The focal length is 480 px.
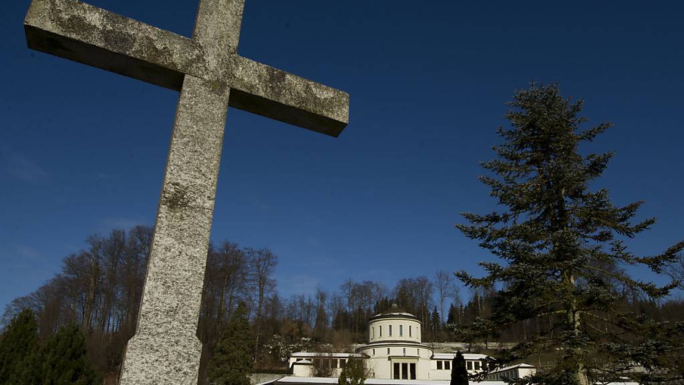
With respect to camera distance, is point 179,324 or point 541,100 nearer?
point 179,324

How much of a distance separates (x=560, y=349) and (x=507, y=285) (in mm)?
3524

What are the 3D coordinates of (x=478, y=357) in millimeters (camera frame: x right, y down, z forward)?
(14495, 17472, 50906)

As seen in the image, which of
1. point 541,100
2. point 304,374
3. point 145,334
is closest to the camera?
point 145,334

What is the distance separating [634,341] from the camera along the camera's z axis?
15.9 m

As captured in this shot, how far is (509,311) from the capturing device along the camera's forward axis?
52.2 ft

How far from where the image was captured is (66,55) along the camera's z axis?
305 centimetres

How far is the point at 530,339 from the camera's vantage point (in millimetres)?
15781

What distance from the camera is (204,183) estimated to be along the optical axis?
2889 millimetres

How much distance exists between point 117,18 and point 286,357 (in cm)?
5296

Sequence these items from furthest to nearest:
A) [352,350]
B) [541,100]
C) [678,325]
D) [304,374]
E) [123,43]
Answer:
1. [352,350]
2. [304,374]
3. [541,100]
4. [678,325]
5. [123,43]

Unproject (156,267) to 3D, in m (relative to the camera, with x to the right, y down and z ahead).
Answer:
(-1.00, 0.40, 2.60)

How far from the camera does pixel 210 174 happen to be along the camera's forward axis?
115 inches

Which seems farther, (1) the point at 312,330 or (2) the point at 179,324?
(1) the point at 312,330

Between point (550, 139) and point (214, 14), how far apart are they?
17414mm

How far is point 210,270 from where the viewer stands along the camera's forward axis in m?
44.8

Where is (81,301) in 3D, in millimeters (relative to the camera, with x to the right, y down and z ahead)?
(-23194, 9711, 42656)

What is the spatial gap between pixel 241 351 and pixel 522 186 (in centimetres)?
2581

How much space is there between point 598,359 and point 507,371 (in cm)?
3057

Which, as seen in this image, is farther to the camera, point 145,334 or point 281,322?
point 281,322

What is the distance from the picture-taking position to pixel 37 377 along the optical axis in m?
12.2

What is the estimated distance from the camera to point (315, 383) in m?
33.0

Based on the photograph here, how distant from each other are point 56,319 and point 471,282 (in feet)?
124
